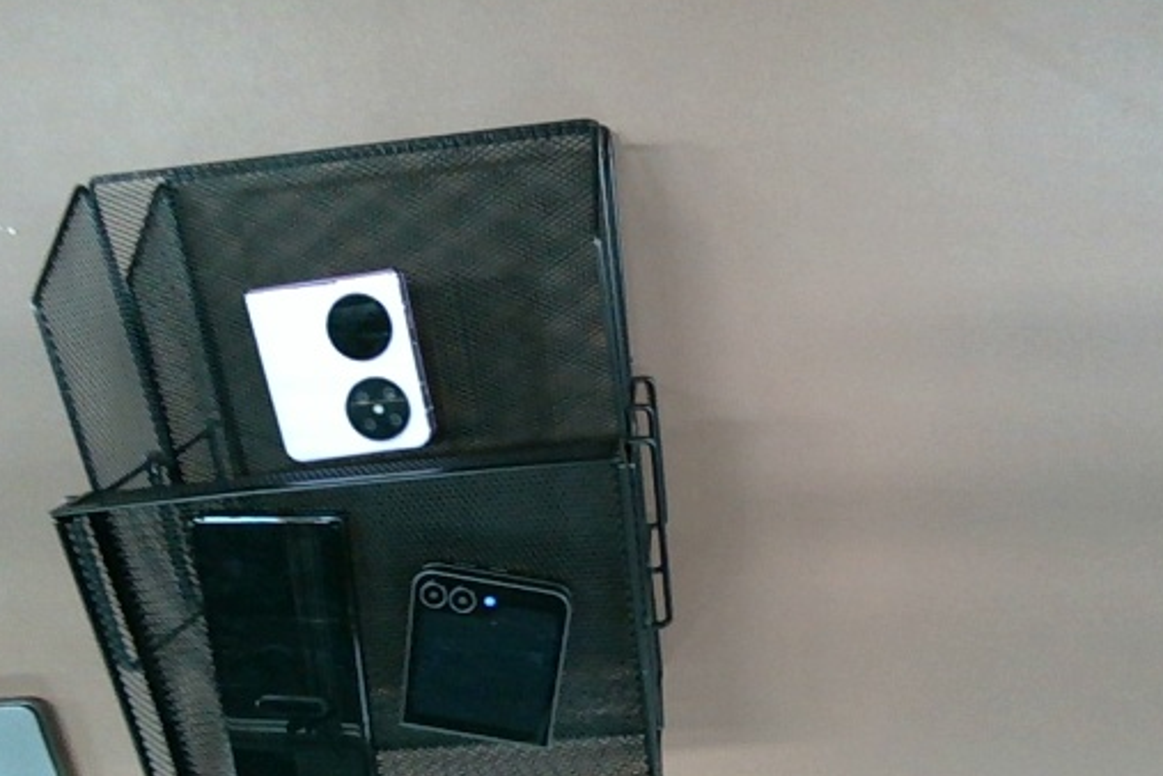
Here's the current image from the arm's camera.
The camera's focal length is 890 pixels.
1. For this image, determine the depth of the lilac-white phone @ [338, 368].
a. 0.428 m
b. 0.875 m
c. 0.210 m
a
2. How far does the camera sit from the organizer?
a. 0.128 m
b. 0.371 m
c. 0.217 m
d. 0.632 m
b
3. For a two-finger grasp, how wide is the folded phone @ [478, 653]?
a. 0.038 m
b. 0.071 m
b
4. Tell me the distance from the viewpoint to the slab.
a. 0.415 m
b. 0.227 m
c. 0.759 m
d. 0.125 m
a
